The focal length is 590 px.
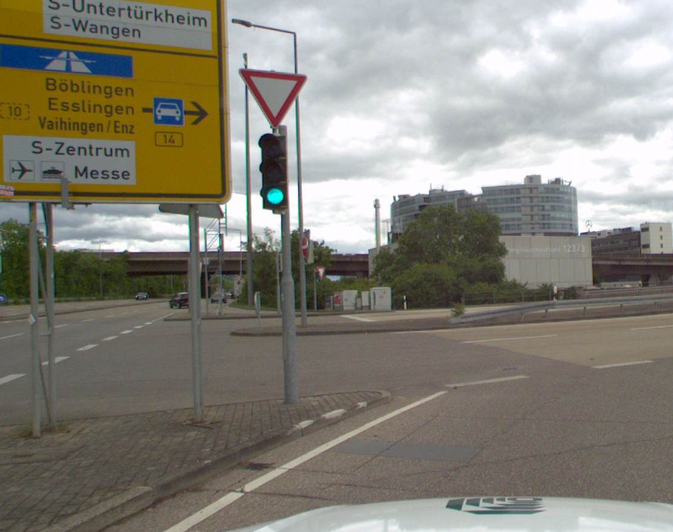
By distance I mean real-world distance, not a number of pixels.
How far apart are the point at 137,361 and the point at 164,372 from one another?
2416 millimetres

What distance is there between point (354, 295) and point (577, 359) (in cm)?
3778

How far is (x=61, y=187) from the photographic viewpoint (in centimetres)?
695

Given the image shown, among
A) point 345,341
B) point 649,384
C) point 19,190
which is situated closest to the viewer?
point 19,190

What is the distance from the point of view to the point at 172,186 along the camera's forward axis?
23.2 ft

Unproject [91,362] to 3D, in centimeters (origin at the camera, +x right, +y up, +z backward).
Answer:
(-515, -213, -1490)

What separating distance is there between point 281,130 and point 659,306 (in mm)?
22871

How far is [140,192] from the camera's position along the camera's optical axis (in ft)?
23.2

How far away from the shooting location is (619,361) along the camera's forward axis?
10.3m

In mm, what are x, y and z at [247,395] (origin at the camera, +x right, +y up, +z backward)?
(-1219, -1934, -9533)

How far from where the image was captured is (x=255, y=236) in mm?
61226

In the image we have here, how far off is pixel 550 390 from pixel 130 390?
6.63 m

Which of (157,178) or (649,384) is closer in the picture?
(157,178)

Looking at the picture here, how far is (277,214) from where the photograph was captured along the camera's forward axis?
25.1ft

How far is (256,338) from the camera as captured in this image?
19510mm

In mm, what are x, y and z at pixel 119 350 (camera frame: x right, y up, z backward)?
(-5393, -2210, -17510)

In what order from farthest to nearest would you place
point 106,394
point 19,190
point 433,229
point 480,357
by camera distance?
1. point 433,229
2. point 480,357
3. point 106,394
4. point 19,190

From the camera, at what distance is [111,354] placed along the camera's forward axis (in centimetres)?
1628

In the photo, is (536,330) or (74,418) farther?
(536,330)

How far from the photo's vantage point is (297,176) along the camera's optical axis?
23674 mm

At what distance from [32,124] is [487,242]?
7304cm

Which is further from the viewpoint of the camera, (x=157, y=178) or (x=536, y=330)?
(x=536, y=330)

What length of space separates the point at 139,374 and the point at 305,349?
163 inches
